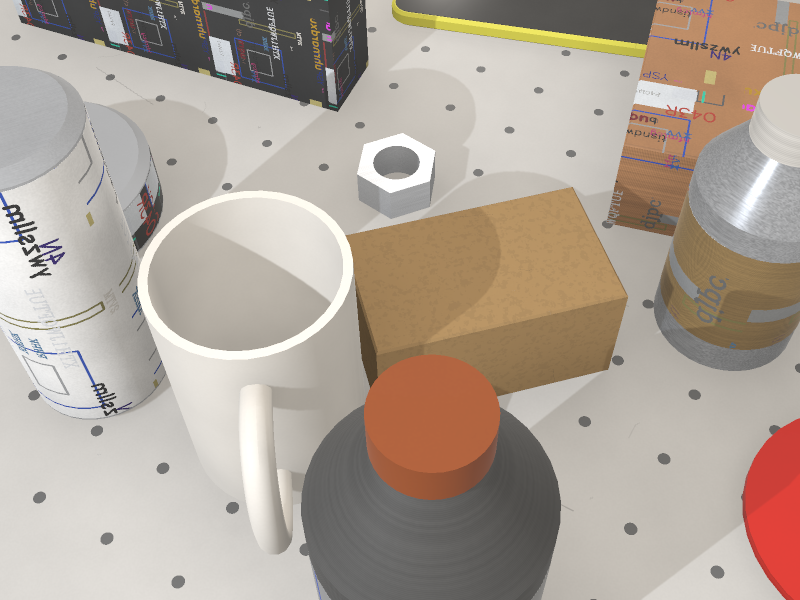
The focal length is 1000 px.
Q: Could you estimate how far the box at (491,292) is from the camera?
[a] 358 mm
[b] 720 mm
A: a
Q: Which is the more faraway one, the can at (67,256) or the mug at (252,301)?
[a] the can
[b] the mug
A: b
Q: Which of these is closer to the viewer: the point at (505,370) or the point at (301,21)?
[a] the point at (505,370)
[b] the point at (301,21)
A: a
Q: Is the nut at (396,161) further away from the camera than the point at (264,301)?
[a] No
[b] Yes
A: b
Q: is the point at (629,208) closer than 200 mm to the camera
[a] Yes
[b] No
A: b
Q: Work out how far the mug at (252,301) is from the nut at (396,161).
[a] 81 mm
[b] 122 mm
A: b
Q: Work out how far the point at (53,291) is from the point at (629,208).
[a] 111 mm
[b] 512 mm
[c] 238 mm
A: c
